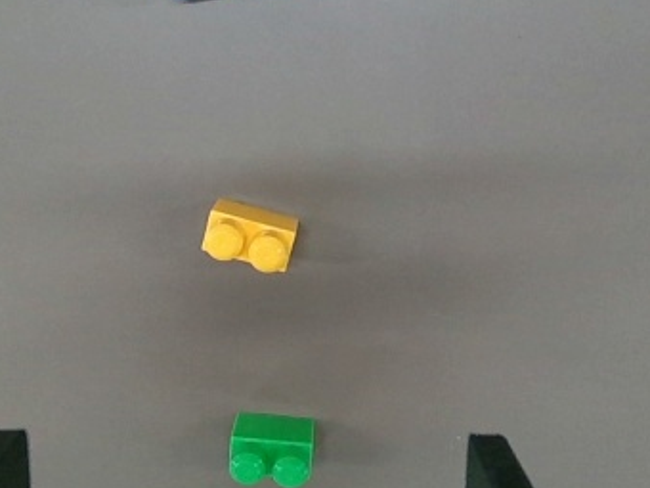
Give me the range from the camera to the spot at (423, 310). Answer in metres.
Roughly 0.579 metres.
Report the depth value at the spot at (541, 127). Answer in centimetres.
Roughly 53.6 centimetres.
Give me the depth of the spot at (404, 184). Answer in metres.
Roughly 0.549 metres.
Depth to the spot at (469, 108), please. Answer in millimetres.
Roughly 532 millimetres.
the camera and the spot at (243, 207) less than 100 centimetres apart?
Yes.
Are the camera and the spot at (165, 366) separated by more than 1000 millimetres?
No.
